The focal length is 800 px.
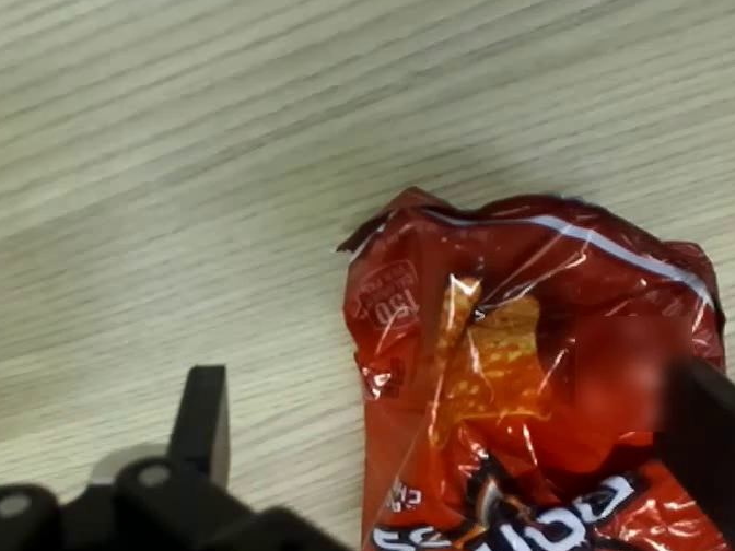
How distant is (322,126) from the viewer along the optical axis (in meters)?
0.234

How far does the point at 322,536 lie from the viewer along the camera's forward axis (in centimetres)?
9.4

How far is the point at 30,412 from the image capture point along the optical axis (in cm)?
25.0

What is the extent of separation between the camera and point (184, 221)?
0.238 m

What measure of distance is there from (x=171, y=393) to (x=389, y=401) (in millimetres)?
72

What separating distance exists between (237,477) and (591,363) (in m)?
0.120

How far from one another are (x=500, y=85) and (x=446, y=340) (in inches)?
3.09

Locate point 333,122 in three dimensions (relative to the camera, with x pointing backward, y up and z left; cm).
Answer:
(-23.4, 4.4, 1.0)

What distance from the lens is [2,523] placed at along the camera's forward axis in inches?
3.89

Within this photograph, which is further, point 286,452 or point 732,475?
point 286,452

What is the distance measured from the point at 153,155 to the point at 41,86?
0.120 feet

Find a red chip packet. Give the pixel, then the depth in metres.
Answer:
[504, 389], 0.211 metres

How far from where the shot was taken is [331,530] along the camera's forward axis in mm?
269

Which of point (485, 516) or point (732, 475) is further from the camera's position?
point (485, 516)

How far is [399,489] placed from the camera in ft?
0.695

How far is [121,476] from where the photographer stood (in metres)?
0.112

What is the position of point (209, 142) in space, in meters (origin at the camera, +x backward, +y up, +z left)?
(-0.232, 0.039, 0.046)
